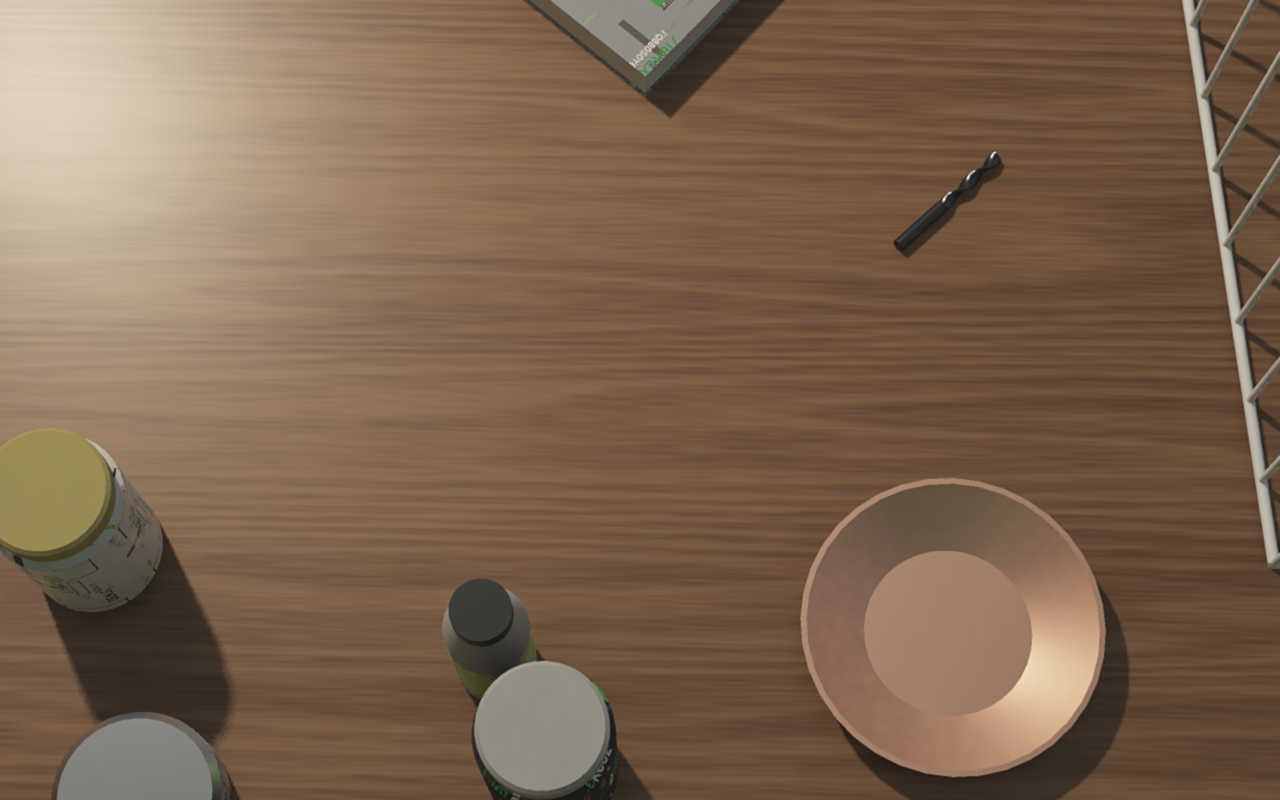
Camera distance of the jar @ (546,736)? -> 102.5 centimeters
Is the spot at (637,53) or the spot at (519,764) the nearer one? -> The spot at (519,764)
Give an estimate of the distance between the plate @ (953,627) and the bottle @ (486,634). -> 26.5 centimeters
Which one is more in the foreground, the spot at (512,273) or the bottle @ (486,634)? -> The bottle @ (486,634)
